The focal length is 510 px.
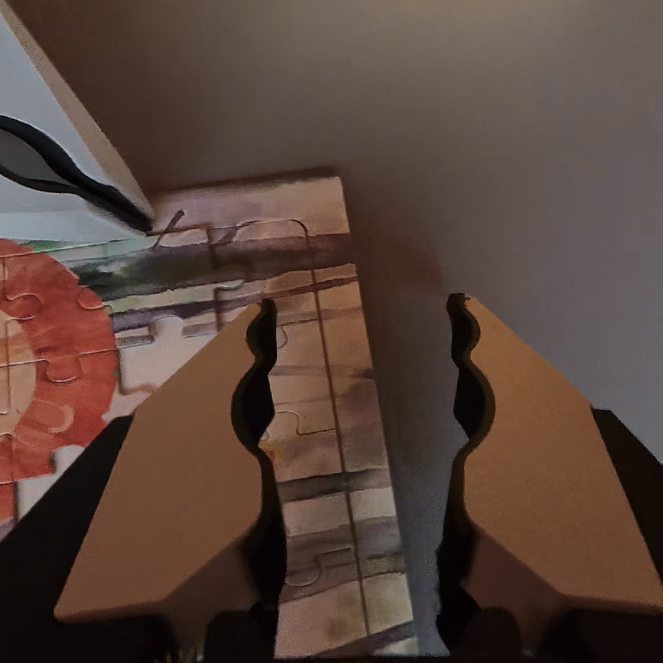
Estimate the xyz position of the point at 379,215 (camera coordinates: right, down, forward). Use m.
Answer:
(0.017, -0.038, 0.166)

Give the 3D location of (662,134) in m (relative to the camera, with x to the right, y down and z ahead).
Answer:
(0.116, -0.068, 0.169)

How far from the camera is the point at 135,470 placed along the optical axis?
0.083 meters

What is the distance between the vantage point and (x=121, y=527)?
0.241 ft

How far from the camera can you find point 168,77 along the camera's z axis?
0.585ft

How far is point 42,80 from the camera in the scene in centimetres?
12.6

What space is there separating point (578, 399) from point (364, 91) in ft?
0.431

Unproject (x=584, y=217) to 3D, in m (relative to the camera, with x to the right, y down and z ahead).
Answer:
(0.085, -0.038, 0.164)

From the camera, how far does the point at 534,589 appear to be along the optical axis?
0.201 ft

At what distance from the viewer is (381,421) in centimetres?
15.2

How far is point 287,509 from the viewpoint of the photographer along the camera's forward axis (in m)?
0.147

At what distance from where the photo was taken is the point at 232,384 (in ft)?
0.330

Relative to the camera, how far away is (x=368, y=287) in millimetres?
161
